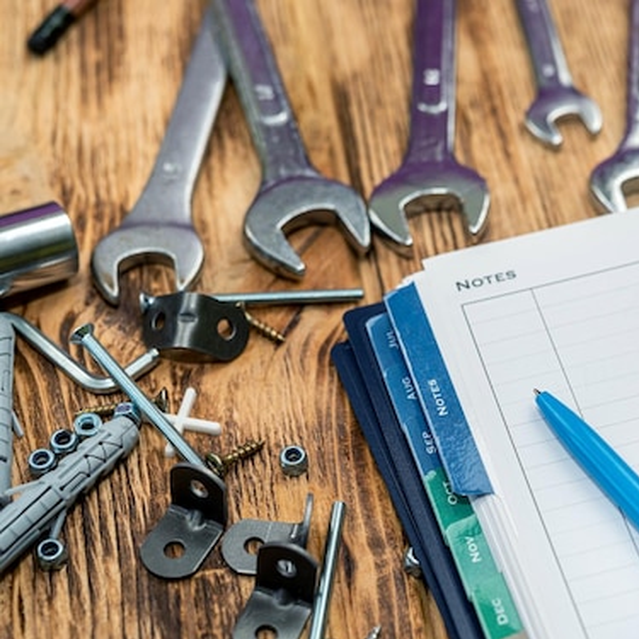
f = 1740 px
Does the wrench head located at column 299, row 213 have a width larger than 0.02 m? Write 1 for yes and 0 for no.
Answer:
1
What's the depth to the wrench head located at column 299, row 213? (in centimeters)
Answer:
Around 50.1 cm
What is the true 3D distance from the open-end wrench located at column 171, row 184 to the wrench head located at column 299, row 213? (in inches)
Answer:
Around 1.5 in
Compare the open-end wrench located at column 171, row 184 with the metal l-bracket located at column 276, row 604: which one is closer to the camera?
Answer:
The metal l-bracket
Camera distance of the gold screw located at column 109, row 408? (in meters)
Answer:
Around 0.463 m
